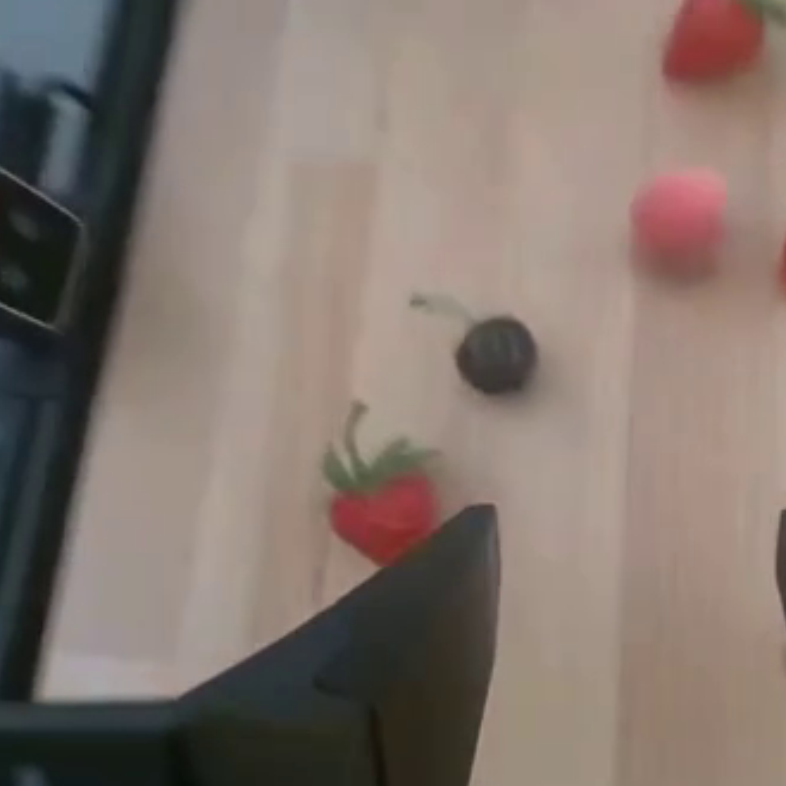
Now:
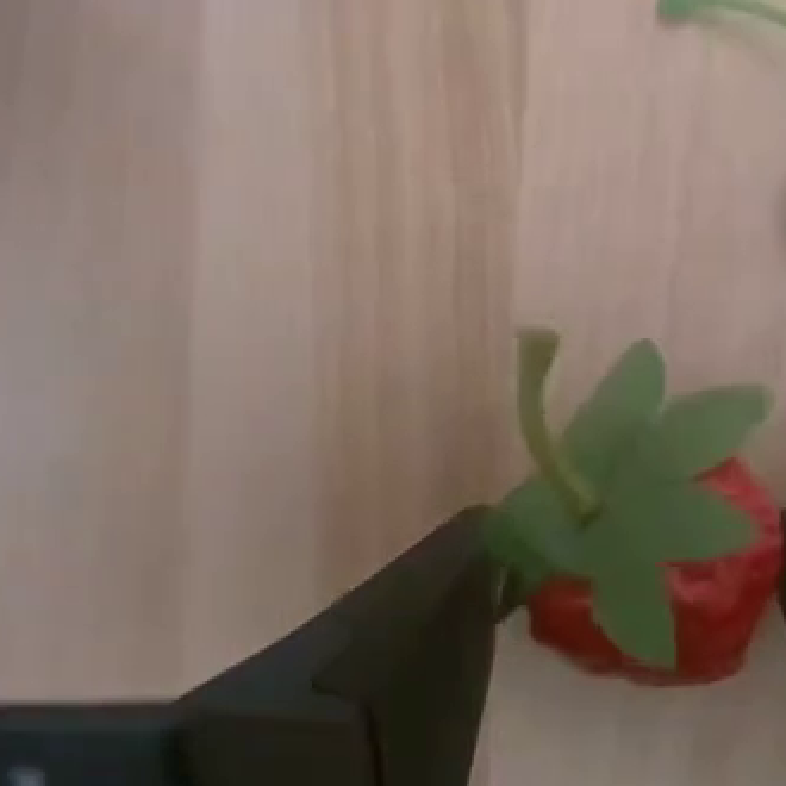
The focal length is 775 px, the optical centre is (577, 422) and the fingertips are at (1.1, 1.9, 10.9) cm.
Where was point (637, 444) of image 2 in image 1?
[393, 460]
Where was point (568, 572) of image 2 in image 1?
[354, 489]
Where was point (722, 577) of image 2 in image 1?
[406, 487]
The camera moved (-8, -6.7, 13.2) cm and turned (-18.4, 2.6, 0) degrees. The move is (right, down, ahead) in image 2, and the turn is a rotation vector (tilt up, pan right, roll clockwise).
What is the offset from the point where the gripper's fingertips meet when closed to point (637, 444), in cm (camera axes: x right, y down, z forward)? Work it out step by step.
Match in image 1: (393, 460)
Lens distortion: small
With the camera's turn undone = (393, 460) rotated by (18.4, -2.6, 0) degrees = (348, 205)
Shift in x = 348 − 637 = -289 px
Pixels from centre = 348 − 577 = -229 px
Depth = (focal length × move right − pixels from centre × move ahead) ÷ shift = (775 × (-8) − (-229) × 13.2) ÷ (-289) = (-6200 − (-3022.8)) ÷ (-289) = -3177.2 ÷ (-289) = 11.0 cm
Right of the camera = (x − centre x) × depth ÷ focal length = (637 − 577) × 11.0 ÷ 775 = 0.9 cm
Down from the camera = (y − centre y) × depth ÷ focal length = (444 − 422) × 11.0 ÷ 775 = 0.3 cm
From the fingertips = (right, down, depth) − fingertips = (0.9, 0.3, 11.0) − (1.1, 1.9, 10.9) = (-0.2, -1.6, 0.1) cm
Between the fingers? maybe
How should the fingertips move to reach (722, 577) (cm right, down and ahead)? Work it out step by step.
Match in image 1: (406, 487)
Lens distortion: small
With the camera's turn undone = (406, 487) rotated by (18.4, -2.6, 0) degrees = (364, 234)
Shift in x = 364 − 722 = -358 px
Pixels from centre = 364 − 577 = -213 px
Depth = (focal length × move right − pixels from centre × move ahead) ÷ shift = (775 × (-8) − (-213) × 13.2) ÷ (-358) = (-6200 − (-2811.6)) ÷ (-358) = -3388.4 ÷ (-358) = 9.5 cm
Right of the camera = (x − centre x) × depth ÷ focal length = (722 − 577) × 9.5 ÷ 775 = 1.8 cm
Down from the camera = (y − centre y) × depth ÷ focal length = (577 − 422) × 9.5 ÷ 775 = 1.9 cm
From the fingertips = (right, down, depth) − fingertips = (1.8, 1.9, 9.5) − (1.1, 1.9, 10.9) = (0.7, 0.0, -1.4) cm
Between the fingers? yes
